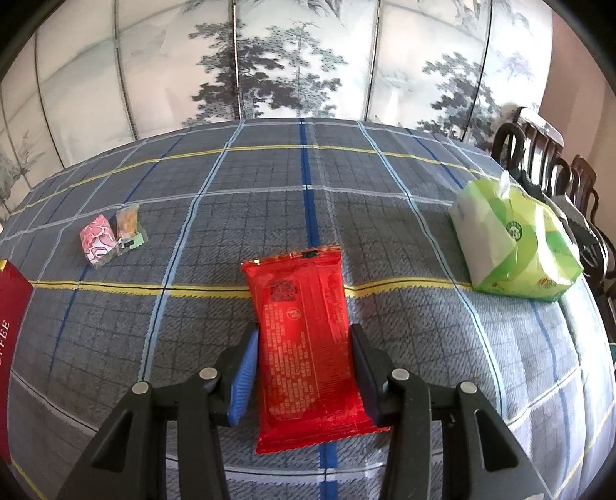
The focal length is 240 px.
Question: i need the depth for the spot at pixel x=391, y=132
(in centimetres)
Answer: 35.3cm

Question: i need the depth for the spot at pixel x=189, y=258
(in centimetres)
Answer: 16.0cm

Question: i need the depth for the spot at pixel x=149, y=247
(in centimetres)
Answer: 16.7cm

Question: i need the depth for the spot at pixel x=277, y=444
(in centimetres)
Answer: 8.4cm

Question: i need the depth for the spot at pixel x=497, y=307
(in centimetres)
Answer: 13.5cm

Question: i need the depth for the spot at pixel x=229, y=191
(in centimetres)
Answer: 21.3cm

